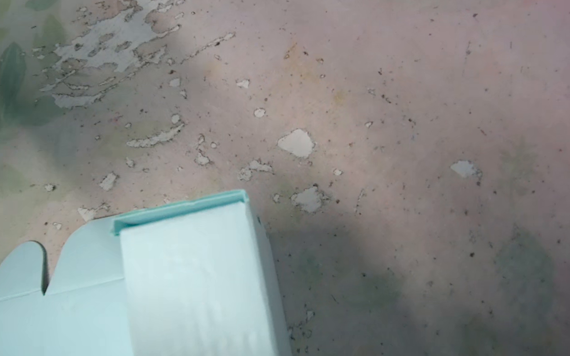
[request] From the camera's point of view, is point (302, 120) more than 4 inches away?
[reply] Yes
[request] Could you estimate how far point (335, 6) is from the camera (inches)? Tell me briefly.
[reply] Roughly 9 inches from the viewpoint.
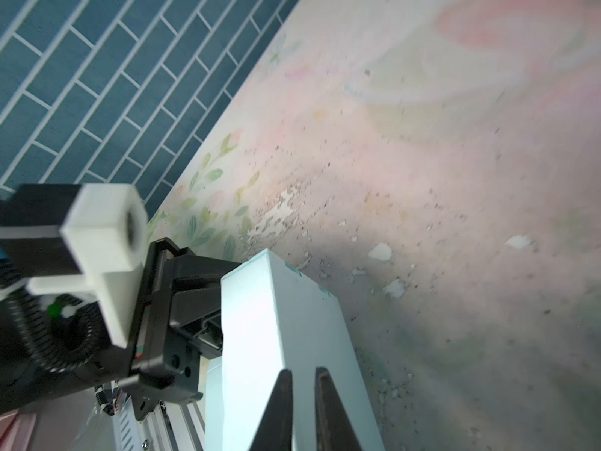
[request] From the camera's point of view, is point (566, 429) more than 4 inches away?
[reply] Yes
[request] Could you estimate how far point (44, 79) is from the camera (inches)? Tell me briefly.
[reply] Roughly 17 inches from the viewpoint.
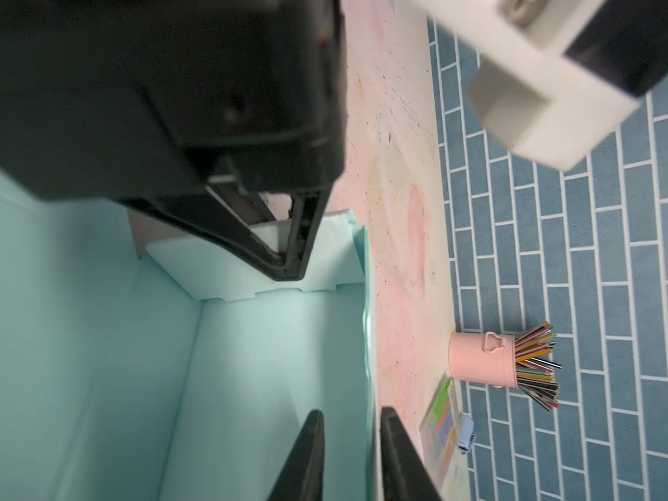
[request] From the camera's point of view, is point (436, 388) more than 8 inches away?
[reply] Yes
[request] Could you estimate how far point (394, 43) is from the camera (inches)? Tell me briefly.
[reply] Roughly 18 inches from the viewpoint.
